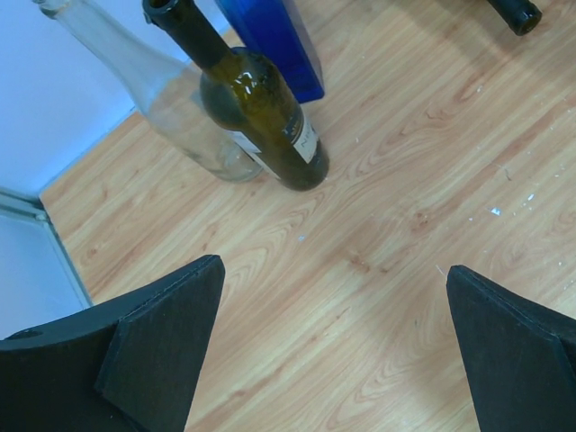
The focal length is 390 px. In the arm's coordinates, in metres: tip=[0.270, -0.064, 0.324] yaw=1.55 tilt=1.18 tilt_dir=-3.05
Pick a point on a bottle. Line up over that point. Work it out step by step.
Bottle: at (253, 107)
Spot straight below the gripper: (408, 316)
Offset right in the image ≈ -0.105 m
Offset up in the image ≈ 0.160 m
Image right, in the arm's axes = (cos(yaw), sin(yaw)) = (cos(1.55), sin(1.55)) = (0.021, 1.000)
Image up, in the arm's axes = (-sin(yaw), cos(yaw)) = (-1.000, 0.021)
Move = offset right · image right + offset up · image up = -0.105 · (0.021, 1.000) + 0.160 · (-1.000, 0.021) = (-0.162, -0.102) m
New position = tip + move = (0.270, -0.064) + (-0.162, -0.102) = (0.108, -0.166) m
Distance to move = √((-0.162)² + (-0.102)²) = 0.191 m
Lined up before the move (within 0.02 m)? 0.191 ≥ 0.02, so no
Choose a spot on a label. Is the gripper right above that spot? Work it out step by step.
Label: at (305, 144)
Spot straight below the gripper: (408, 316)
Offset right in the image ≈ -0.092 m
Offset up in the image ≈ 0.170 m
Image right, in the arm's axes = (cos(yaw), sin(yaw)) = (cos(1.55), sin(1.55)) = (0.021, 1.000)
Image up, in the arm's axes = (-sin(yaw), cos(yaw)) = (-1.000, 0.021)
Move = offset right · image right + offset up · image up = -0.092 · (0.021, 1.000) + 0.170 · (-1.000, 0.021) = (-0.172, -0.088) m
New position = tip + move = (0.270, -0.064) + (-0.172, -0.088) = (0.098, -0.152) m
Distance to move = √((-0.172)² + (-0.088)²) = 0.193 m
Lined up (within 0.02 m)? 0.193 ≥ 0.02, so no
